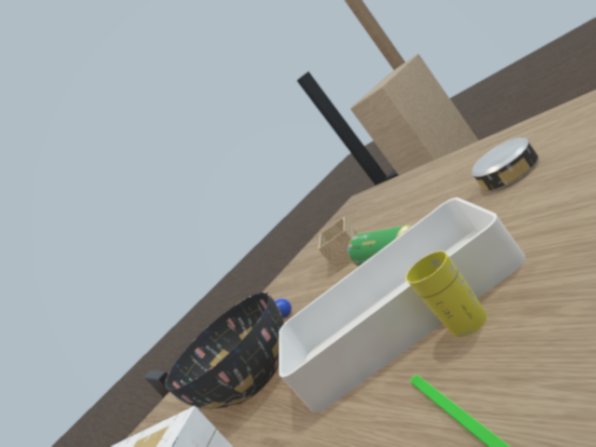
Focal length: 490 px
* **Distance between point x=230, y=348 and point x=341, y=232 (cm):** 29.3
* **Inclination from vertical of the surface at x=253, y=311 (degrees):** 12
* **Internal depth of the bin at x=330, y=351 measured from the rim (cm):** 5.2
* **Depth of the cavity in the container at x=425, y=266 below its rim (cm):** 6.9
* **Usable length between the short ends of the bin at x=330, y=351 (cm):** 27.4
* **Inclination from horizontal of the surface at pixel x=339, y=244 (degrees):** 90
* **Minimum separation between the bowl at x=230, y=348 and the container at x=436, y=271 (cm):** 23.2
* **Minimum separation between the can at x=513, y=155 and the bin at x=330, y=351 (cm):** 9.4
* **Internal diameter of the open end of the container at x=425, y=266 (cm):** 4.3
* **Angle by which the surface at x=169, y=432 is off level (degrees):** 0
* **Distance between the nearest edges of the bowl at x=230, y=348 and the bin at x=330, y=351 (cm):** 1.3
